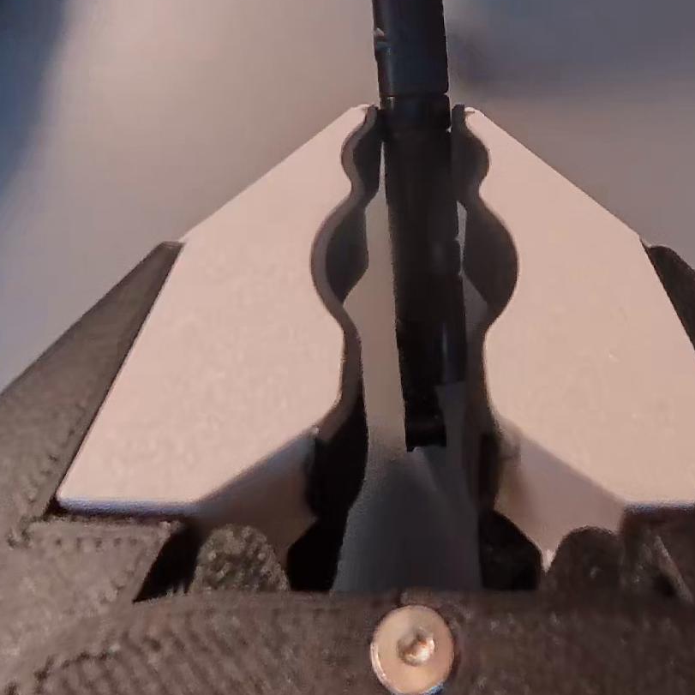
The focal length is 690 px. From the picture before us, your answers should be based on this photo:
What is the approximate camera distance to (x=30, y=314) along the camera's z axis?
0.170 metres

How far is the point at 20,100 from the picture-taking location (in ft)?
0.580

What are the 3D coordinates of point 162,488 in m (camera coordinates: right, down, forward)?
(-0.017, 0.012, 0.072)

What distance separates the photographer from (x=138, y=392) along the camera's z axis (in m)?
0.080

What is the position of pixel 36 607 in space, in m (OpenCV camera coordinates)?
(-0.025, 0.019, 0.066)

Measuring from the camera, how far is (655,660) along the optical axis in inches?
2.16

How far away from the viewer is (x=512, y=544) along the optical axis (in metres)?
0.161

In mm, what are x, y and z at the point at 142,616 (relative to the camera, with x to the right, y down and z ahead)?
(-15, 19, 61)

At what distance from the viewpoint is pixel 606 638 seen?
0.056m

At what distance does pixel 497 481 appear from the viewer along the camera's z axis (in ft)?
0.255

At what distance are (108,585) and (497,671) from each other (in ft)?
0.107

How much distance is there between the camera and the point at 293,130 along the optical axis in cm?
17.6

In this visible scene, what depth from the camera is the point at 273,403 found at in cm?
7.8
